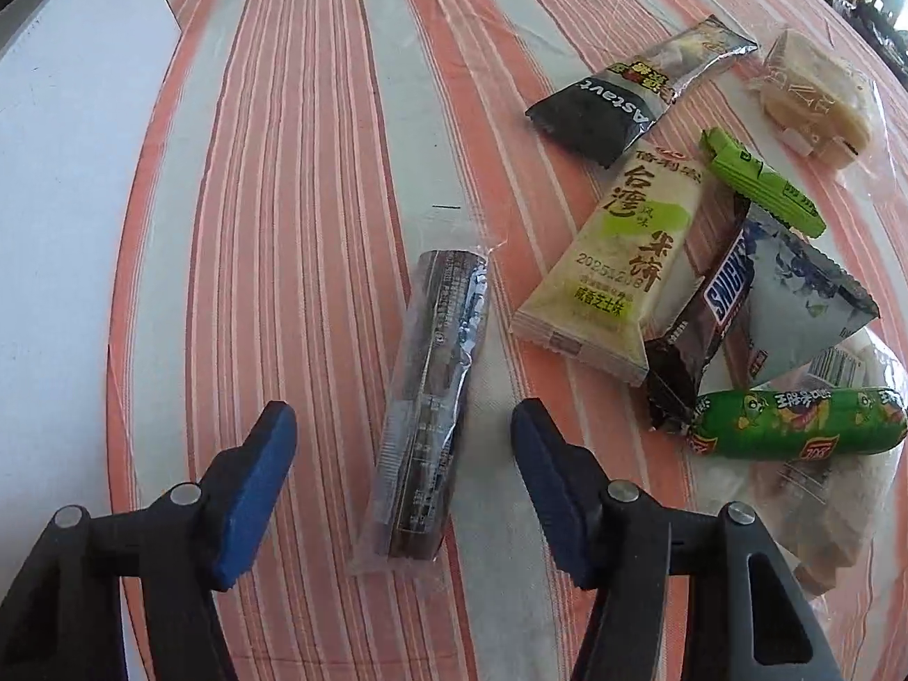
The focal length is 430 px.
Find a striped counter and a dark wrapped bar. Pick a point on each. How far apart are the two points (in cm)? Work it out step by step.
Striped counter: at (291, 168), depth ≈ 16.8 cm
Dark wrapped bar: at (431, 405), depth ≈ 11.6 cm
Offset in the image plane ≈ 9.9 cm
Depth offset = 16.8 - 11.6 = 5.2 cm
Straight-line distance = sqrt(offset in the image plane^2 + depth offset^2) = sqrt(9.9^2 + 5.2^2) = 11.2 cm
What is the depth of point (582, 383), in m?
0.124
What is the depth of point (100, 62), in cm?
14.4
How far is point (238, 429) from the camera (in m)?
0.129
